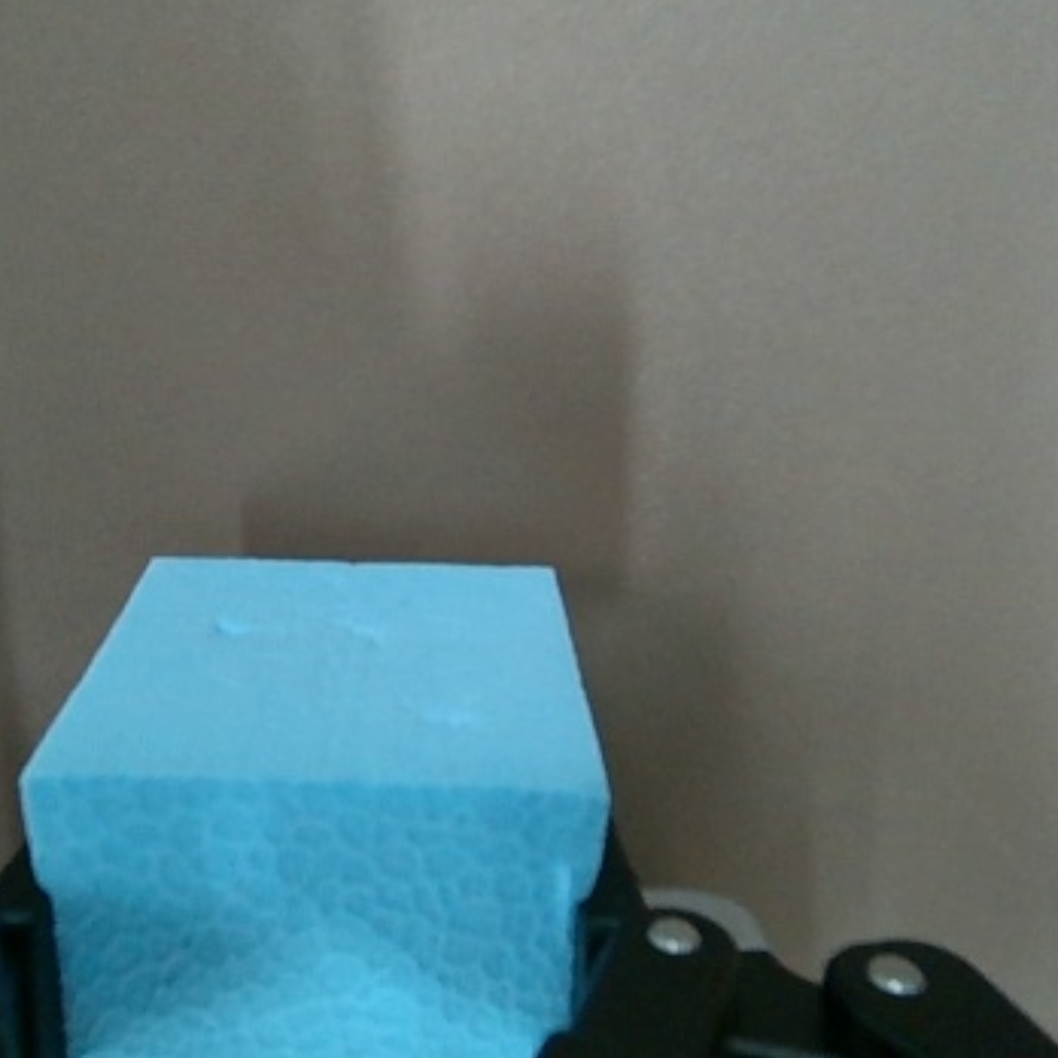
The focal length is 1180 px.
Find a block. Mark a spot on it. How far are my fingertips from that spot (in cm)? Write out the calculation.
Where the fingertips would meet: pixel (334, 868), depth ≈ 16.4 cm
Block: pixel (314, 798), depth ≈ 11.4 cm
Ahead = object depth − fingertip depth = 11.4 − 16.4 = -5.0 cm
Right of the fingertips ≈ 0.1 cm
Down from the fingertips ≈ -2.6 cm
Distance = √(ahead² + right² + down²) = √((-5.0)² + 0.1² + (-2.6)²) = 5.6 cm
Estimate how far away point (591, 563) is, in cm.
18.5
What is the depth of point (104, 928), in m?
0.12
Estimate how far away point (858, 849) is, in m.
0.20
